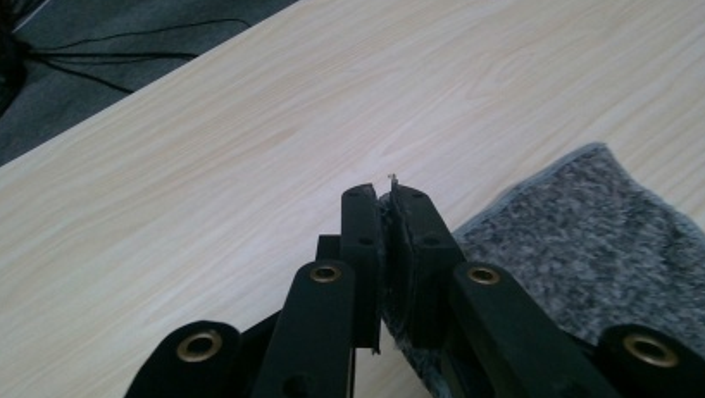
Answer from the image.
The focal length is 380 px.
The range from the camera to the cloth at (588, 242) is 20.9 centimetres.
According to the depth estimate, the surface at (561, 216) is 21.7 centimetres from the camera.
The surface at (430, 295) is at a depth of 7.9 centimetres.
